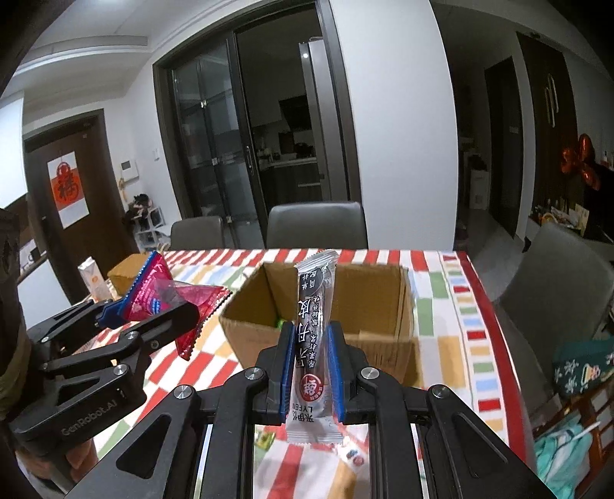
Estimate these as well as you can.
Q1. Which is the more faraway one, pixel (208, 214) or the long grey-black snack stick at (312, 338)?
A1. Pixel (208, 214).

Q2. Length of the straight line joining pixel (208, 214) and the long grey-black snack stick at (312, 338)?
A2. 6.9 feet.

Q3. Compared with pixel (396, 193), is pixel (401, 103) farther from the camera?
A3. Nope.

